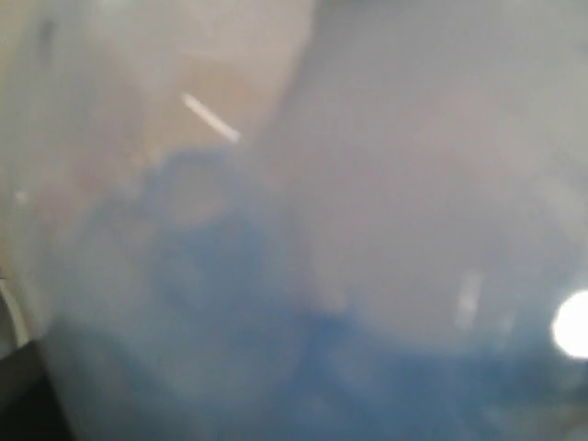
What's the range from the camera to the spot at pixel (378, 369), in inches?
It's 7 inches away.
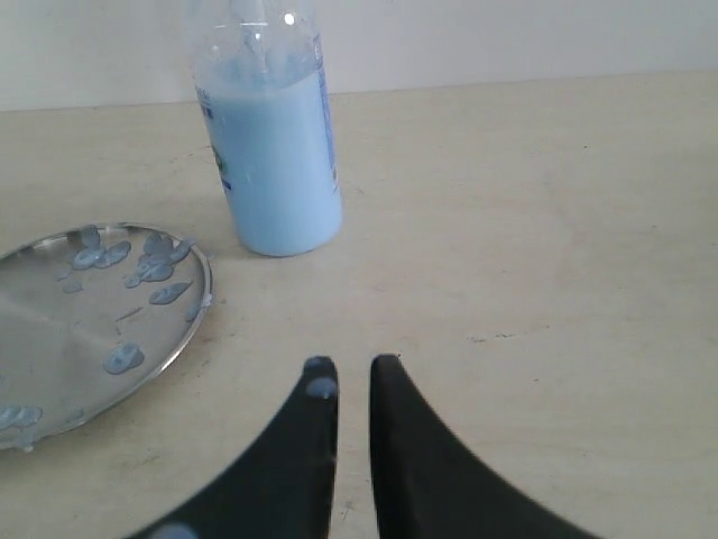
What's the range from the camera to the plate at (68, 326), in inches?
It's 15 inches away.
